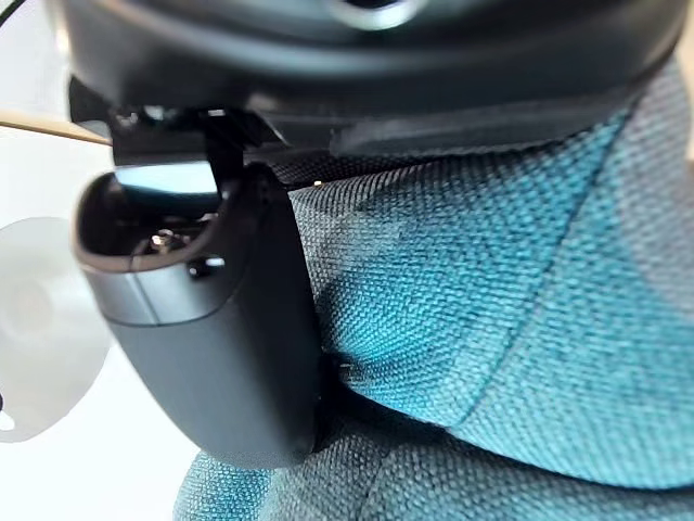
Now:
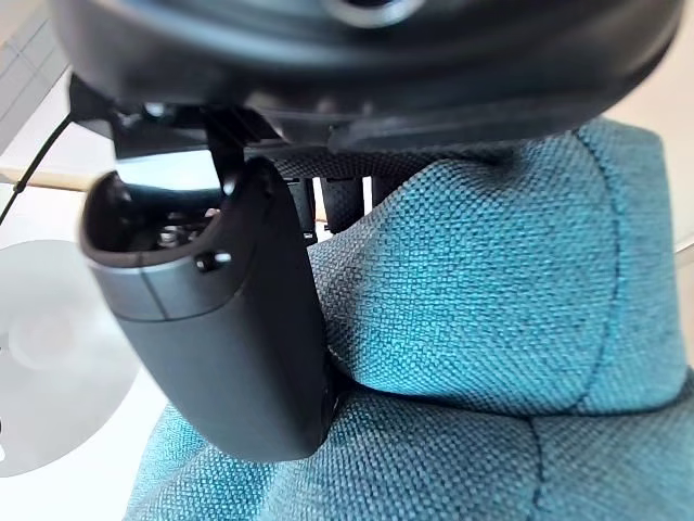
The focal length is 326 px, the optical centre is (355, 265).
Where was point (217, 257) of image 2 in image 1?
moved
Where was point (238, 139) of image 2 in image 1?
on the gripper
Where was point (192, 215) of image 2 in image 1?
on the gripper
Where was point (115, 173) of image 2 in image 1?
on the gripper
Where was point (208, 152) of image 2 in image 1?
moved
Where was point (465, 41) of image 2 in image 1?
on the gripper
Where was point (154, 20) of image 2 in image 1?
on the gripper
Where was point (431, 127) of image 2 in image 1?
on the gripper
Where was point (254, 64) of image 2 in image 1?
on the gripper
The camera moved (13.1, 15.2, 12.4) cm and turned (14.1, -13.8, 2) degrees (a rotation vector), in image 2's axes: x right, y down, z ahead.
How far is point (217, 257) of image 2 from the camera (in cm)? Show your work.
Match in image 1: it moved, so can't triangulate
Depth ≈ 5.2 cm
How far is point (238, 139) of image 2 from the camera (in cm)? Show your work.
Match in image 1: it moves with the camera, so can't triangulate
Depth ≈ 6.2 cm
